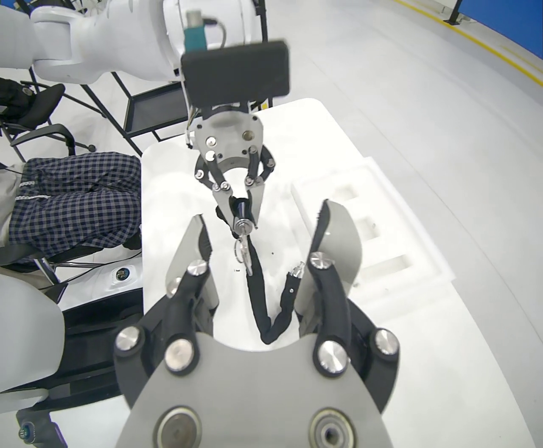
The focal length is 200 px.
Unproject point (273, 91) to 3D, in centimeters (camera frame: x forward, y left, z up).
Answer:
(12.8, -0.5, 7.6)

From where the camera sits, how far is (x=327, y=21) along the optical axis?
2370mm

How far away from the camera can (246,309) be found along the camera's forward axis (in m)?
0.391

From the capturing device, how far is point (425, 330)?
336 mm

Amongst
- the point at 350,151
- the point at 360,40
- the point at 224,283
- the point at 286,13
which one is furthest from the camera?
the point at 286,13

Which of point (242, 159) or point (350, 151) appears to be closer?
point (242, 159)

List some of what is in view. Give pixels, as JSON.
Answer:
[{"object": "key", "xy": [244, 250]}]

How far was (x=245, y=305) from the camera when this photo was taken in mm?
396

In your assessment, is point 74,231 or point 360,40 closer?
point 74,231

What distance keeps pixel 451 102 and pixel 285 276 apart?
201.8 cm

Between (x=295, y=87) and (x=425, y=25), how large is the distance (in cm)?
195.8

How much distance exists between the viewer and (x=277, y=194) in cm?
50.6

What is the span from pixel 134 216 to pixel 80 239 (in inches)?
7.16

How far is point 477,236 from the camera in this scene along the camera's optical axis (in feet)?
3.195

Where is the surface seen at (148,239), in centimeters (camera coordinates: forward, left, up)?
(48.6, 28.5, -7.1)

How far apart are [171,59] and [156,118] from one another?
972 mm

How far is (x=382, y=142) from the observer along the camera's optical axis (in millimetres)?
1353

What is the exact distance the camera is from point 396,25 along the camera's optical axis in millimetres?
2161
